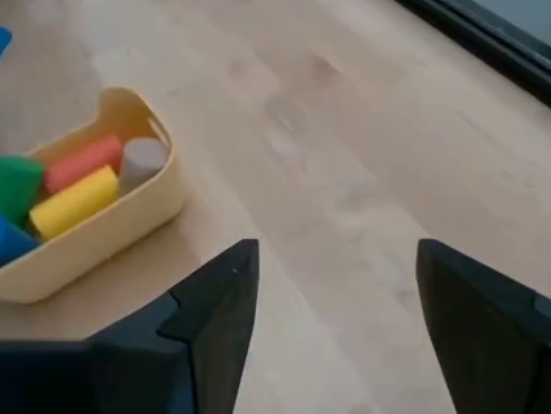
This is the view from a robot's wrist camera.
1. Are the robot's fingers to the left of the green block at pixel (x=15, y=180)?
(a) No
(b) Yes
a
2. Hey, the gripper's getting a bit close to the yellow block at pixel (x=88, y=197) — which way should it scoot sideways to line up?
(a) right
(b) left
b
